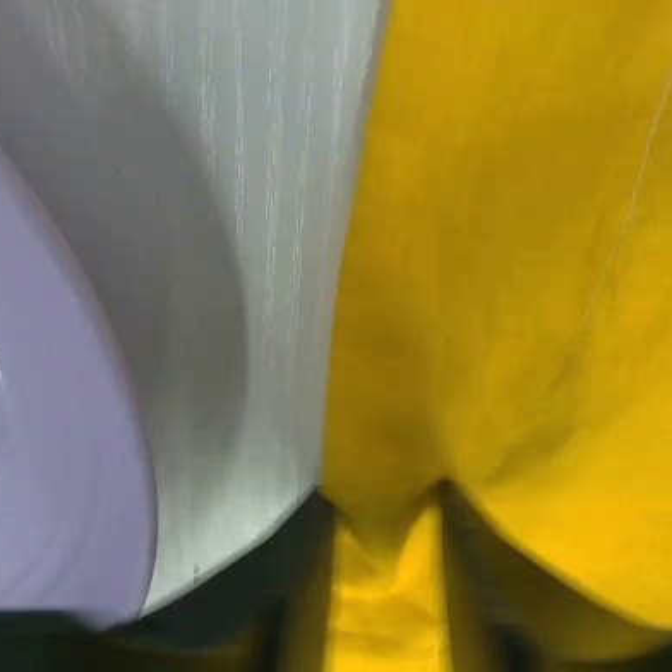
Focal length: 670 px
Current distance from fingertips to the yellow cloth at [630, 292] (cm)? 6.7
